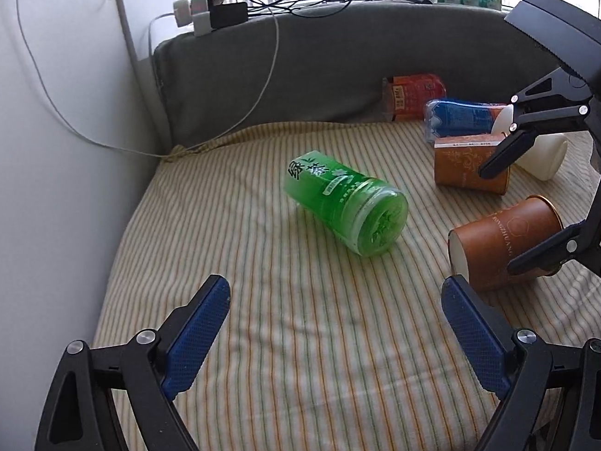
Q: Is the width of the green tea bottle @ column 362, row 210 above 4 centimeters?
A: yes
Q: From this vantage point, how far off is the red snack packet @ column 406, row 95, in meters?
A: 0.417 meters
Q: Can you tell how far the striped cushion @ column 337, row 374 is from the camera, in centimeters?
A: 17.1 centimeters
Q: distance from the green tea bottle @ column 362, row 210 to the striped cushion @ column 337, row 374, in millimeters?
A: 124 millimeters
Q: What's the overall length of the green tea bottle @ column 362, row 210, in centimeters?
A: 12.6 centimeters
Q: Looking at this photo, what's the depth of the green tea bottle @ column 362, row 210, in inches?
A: 8.5 inches
